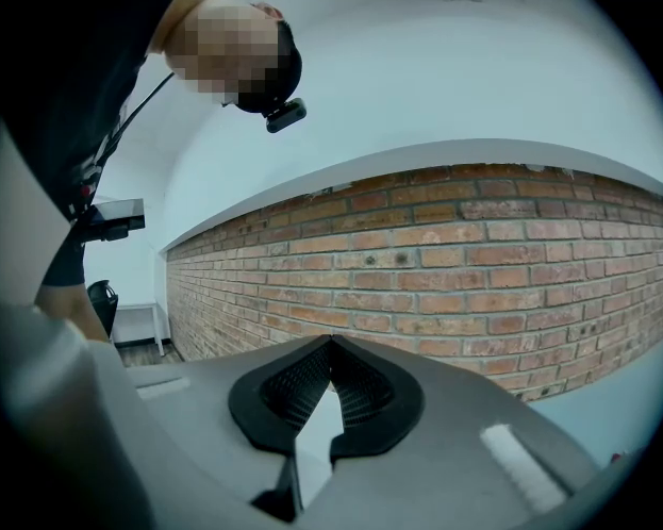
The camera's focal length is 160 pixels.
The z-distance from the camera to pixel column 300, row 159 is 38.2 centimetres.
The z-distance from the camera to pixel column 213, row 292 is 87.4 centimetres.
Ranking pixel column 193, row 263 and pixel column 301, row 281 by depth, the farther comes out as pixel column 193, row 263.
